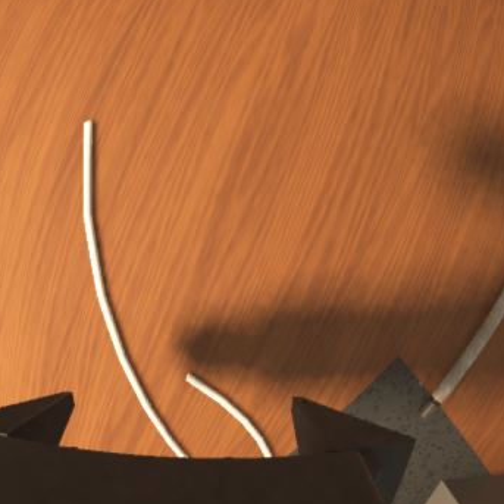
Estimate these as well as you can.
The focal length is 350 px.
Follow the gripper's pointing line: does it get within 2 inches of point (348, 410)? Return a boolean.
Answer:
False
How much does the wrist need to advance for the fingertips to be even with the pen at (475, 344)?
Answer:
About 1.9 inches.
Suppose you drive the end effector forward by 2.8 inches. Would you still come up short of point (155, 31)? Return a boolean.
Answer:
False
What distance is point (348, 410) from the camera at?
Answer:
About 6.9 inches.
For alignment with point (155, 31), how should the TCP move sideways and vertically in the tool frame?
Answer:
Left 0.7 inches and up 6.2 inches.
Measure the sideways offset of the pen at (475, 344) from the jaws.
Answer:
Right 6.4 inches.
